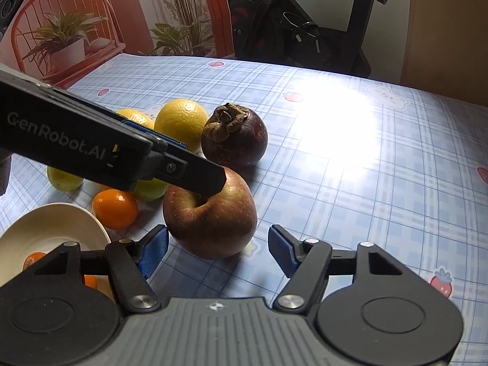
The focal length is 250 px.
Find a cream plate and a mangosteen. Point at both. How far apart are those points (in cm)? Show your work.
Cream plate: at (39, 224), depth ≈ 20.2 cm
Mangosteen: at (235, 135), depth ≈ 20.1 cm
Gap in the image plane ≈ 20.9 cm
Depth gap = 20.2 − 20.1 = 0.1 cm
Distance = √(gap in the image plane² + depth gap²) = √(20.9² + 0.1²) = 20.9 cm
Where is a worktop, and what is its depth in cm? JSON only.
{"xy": [369, 180], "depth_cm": 19.6}
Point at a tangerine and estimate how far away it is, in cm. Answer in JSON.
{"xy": [115, 208], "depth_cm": 19.7}
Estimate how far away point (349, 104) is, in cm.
27.9
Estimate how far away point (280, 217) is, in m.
0.193
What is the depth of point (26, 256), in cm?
19.5
